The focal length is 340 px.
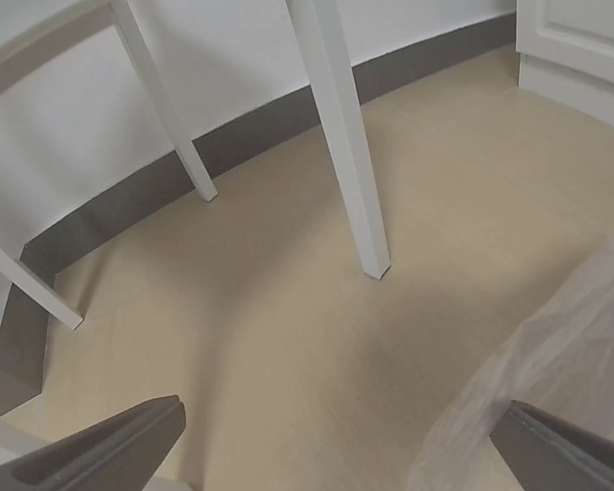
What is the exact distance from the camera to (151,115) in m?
0.546

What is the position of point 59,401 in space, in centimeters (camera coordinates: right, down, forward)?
(-36.3, 22.5, 40.5)

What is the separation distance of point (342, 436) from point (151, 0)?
0.654m

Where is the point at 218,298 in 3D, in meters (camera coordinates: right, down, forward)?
(-0.120, 0.072, 0.451)

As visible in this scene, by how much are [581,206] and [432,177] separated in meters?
0.224

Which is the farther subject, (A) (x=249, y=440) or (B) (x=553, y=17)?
(B) (x=553, y=17)

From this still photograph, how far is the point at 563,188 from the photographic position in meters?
0.402

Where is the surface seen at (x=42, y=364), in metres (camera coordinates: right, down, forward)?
(-0.435, 0.194, 0.458)

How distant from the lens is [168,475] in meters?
0.304

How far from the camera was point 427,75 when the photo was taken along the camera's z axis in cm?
73.2

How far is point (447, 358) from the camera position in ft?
1.017

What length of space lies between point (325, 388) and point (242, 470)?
0.117 meters

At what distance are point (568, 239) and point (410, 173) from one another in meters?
0.256

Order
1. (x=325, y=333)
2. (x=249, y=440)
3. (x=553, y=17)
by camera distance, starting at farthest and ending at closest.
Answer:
(x=553, y=17) > (x=325, y=333) > (x=249, y=440)

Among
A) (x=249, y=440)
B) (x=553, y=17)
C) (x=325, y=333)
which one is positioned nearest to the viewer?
(x=249, y=440)

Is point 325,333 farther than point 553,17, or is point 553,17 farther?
point 553,17

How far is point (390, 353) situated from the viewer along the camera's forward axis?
33.3cm

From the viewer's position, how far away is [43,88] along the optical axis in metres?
0.435

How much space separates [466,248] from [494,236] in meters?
0.041

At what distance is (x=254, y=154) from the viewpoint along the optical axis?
2.205 feet

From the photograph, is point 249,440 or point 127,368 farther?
point 127,368

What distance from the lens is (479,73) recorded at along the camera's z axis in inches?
27.22

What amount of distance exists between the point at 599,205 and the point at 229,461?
555 millimetres
